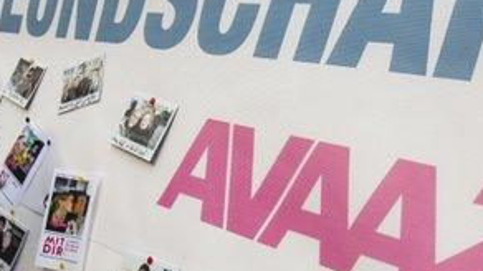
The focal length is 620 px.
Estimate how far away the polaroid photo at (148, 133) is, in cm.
98.9
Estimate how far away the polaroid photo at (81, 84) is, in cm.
112.9
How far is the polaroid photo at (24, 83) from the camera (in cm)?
127.6
